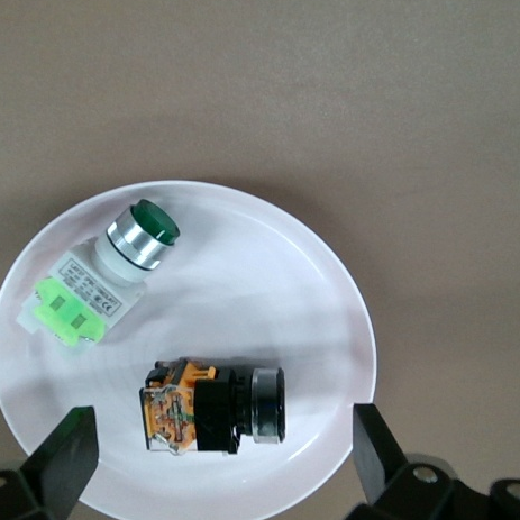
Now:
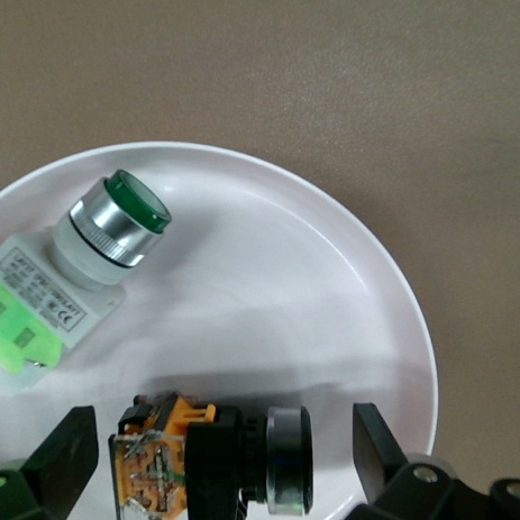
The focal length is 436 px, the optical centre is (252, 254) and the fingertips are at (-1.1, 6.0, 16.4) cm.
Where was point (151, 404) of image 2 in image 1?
[167, 367]
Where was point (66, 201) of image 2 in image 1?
[105, 220]
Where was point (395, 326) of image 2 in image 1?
[346, 307]
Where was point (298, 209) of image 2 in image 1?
[274, 224]
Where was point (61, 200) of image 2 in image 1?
[101, 219]
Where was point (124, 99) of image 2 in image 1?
[142, 142]
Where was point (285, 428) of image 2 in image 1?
[265, 383]
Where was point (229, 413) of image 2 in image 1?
[225, 372]
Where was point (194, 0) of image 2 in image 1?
[192, 68]
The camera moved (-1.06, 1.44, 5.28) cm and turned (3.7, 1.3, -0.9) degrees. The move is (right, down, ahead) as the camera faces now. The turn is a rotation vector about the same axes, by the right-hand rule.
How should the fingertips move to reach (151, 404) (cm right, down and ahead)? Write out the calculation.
Match in image 1: (167, 367)
Lens distortion: small
With the camera's turn undone = (167, 367) rotated by (-3.7, -1.3, 0.9) degrees = (153, 397)
Parallax in y = 397 - 404 = -7 px, too small to triangulate
Estimated depth: about 16.2 cm
Right of the camera = (x - centre x) * depth / focal length = (151 - 252) * 16.2 / 436 = -3.8 cm
Down from the camera = (y - centre y) * depth / focal length = (404 - 254) * 16.2 / 436 = 5.6 cm
Offset = (right, down, depth) - fingertips = (-3.8, 5.6, 16.2) - (-1.1, 6.0, 16.4) = (-2.7, -0.4, -0.2) cm
Between the fingers? maybe
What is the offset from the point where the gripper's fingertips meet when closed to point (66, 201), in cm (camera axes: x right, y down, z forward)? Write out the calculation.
Match in image 1: (105, 220)
Lens distortion: small
With the camera's turn undone = (105, 220) rotated by (-3.7, -1.3, 0.9) degrees = (95, 246)
Parallax in y = 246 - 201 = 45 px
Pixels from centre = 246 - 254 = -8 px
Depth = (focal length * move down - pixels from centre * move ahead) / parallax = (436 * 1.44 - (-8) * 5.28) / 45 = (627.84 - (-42.24)) / 45 = 670.08 / 45 = 14.9 cm
Right of the camera = (x - centre x) * depth / focal length = (66 - 252) * 14.9 / 436 = -6.4 cm
Down from the camera = (y - centre y) * depth / focal length = (201 - 254) * 14.9 / 436 = -1.8 cm
Offset = (right, down, depth) - fingertips = (-6.4, -1.8, 14.9) - (-1.1, 6.0, 16.4) = (-5.3, -7.8, -1.5) cm
Between the fingers? no
